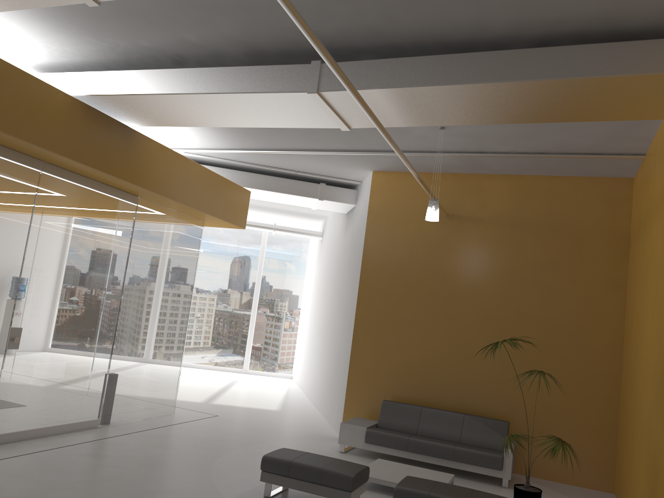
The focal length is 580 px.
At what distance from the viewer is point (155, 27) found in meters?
5.71

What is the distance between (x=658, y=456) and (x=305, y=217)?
1116 cm

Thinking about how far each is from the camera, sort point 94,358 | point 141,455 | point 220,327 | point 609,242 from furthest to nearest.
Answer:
point 220,327, point 609,242, point 94,358, point 141,455

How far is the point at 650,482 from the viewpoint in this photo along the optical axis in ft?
18.0

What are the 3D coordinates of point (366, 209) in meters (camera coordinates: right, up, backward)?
(0.60, 0.68, -9.97)

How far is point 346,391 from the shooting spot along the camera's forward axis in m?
9.47

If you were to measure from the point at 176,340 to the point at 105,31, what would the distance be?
16.9 feet

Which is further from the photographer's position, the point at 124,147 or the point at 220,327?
the point at 220,327

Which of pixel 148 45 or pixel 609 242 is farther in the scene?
pixel 609 242

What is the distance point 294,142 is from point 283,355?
975cm

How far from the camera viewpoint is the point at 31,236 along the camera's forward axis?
6729 mm

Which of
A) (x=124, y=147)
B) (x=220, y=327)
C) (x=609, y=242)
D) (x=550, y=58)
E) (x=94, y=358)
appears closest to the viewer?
(x=550, y=58)

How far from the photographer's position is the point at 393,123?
6176 mm

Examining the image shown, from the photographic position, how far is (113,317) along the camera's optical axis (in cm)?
808

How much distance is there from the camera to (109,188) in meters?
7.82

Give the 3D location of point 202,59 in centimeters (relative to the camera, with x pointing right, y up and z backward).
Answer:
(-142, 208, -631)

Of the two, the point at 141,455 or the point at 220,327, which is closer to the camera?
the point at 141,455

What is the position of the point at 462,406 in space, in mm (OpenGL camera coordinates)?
(1990, -2417, -8804)

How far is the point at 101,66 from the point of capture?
6.87 m

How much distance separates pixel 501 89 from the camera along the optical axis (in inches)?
200

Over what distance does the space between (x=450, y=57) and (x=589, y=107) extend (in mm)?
1363

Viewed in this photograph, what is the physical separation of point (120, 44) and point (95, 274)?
3098mm

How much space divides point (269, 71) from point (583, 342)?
5.90 meters
